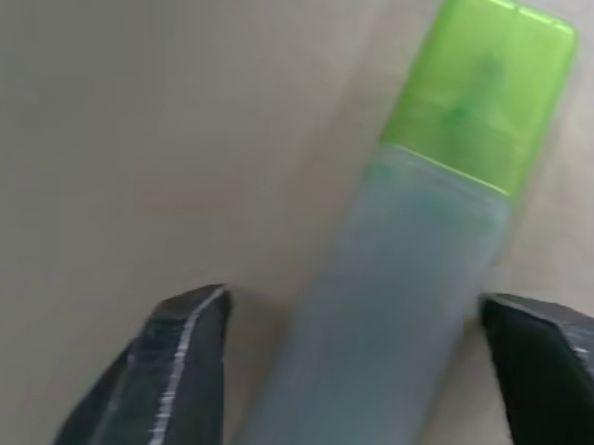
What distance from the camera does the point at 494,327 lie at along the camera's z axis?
0.10 meters

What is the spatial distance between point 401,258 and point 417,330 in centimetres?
1.2

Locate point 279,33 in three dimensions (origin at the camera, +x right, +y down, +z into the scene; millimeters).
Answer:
(-3, -36, 113)

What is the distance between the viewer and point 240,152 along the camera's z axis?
10.9 centimetres

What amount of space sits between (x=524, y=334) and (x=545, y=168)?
3.7 cm

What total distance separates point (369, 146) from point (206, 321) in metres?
0.05

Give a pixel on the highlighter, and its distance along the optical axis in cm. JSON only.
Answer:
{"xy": [396, 319], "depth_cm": 9.3}

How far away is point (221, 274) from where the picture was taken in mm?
104

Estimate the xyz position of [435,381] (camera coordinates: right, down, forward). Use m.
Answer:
(0.023, 0.026, 0.096)

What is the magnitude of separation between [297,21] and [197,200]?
3.9cm

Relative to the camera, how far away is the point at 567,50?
10.1 cm

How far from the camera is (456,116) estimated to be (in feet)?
0.32

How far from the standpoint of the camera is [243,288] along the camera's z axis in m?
0.10

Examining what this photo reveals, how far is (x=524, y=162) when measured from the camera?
9.6 cm

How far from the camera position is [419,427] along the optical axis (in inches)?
3.75
